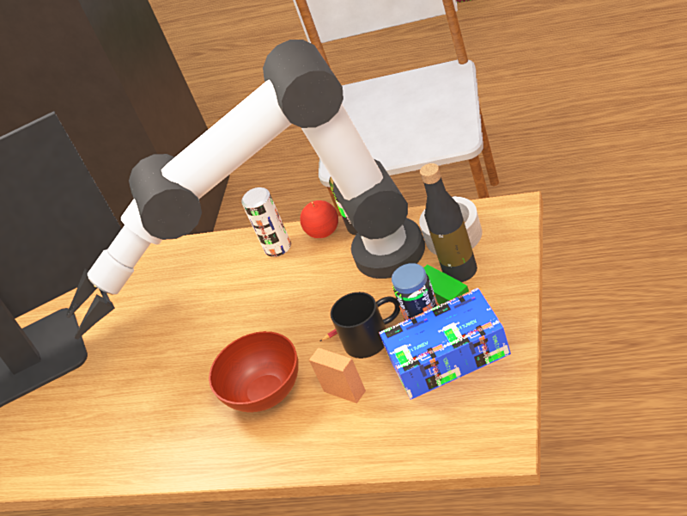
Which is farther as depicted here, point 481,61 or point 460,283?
point 481,61

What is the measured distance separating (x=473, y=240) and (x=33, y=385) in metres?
0.827

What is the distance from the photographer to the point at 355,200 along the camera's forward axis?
73.51 inches

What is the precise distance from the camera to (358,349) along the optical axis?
184.0 cm

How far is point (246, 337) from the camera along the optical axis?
6.169 ft

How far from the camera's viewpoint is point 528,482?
1623 mm

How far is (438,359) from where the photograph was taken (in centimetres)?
172.8

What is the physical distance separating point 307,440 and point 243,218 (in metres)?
1.985

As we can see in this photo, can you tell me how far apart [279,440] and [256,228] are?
0.436 metres

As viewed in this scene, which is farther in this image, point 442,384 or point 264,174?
point 264,174

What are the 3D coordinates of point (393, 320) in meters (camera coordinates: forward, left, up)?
(1.896, -0.084, -0.105)

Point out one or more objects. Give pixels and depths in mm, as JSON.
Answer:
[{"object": "bottle", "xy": [446, 227], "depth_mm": 1827}, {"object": "bowl", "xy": [254, 371], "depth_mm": 1893}]

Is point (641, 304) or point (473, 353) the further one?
point (641, 304)

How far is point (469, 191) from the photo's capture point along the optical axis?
11.377ft

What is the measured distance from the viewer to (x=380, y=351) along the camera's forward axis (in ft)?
6.085

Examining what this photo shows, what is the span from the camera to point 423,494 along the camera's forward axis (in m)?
2.736

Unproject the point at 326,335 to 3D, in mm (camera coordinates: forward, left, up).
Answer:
(1904, 28, -131)

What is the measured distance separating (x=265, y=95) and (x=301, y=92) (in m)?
0.068
